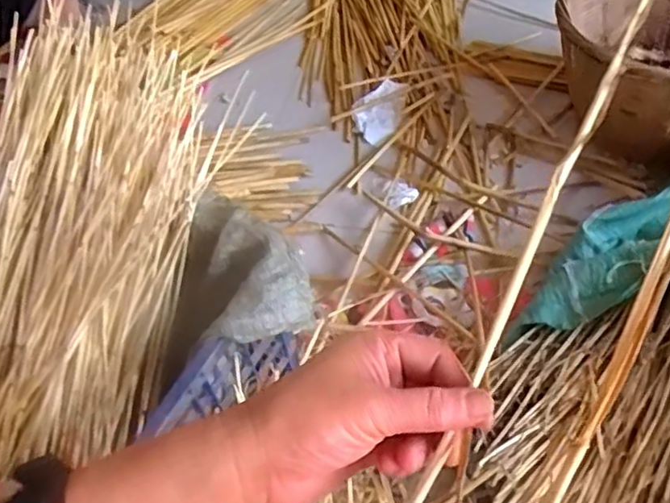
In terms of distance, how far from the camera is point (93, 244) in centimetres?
67.0

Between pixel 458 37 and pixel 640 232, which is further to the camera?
pixel 458 37

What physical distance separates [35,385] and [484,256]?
2.138 feet

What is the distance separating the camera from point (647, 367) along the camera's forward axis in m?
0.734

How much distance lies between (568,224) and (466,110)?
346mm

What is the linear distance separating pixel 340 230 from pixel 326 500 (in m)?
0.488

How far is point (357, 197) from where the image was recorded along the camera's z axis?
3.694ft

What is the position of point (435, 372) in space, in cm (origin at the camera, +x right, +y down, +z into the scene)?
(5.3, 6.2, 31.8)

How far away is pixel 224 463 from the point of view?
0.934 ft

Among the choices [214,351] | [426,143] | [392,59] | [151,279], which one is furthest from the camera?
[392,59]

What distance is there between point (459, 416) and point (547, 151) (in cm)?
97.8

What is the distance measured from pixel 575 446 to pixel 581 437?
15mm

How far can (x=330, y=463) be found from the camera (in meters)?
0.290

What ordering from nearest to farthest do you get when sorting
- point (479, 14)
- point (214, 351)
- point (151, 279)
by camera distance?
point (214, 351), point (151, 279), point (479, 14)

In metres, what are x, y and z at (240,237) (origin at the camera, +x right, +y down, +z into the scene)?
(-0.101, -0.016, 0.695)

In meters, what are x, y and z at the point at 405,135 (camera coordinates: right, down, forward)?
(0.141, -0.229, 1.207)

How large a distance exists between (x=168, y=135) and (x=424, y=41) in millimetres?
850

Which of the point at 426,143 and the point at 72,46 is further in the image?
the point at 426,143

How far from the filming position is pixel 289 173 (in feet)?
3.781

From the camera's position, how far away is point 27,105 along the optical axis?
70.8cm

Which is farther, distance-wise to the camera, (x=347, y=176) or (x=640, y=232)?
(x=347, y=176)

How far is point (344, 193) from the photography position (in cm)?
113.5

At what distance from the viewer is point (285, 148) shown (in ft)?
3.964
